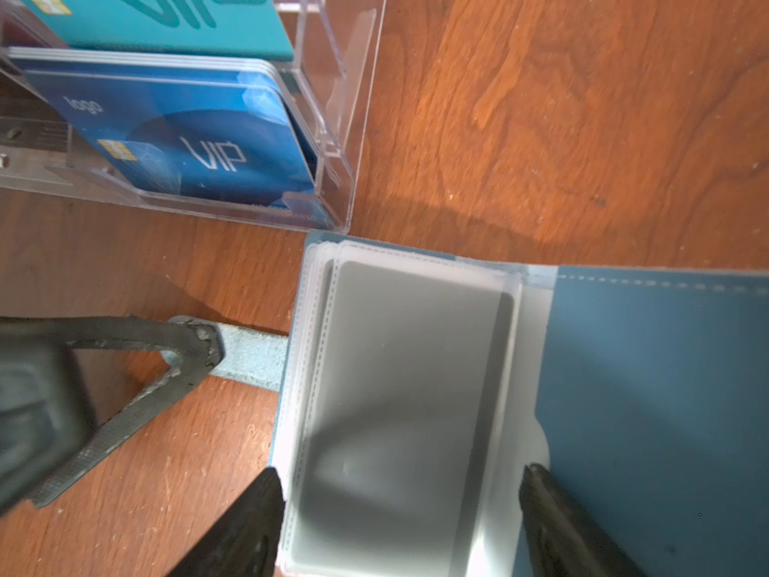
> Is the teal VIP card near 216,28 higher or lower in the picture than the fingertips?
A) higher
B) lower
A) higher
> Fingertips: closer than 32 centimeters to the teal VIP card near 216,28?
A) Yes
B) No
A) Yes
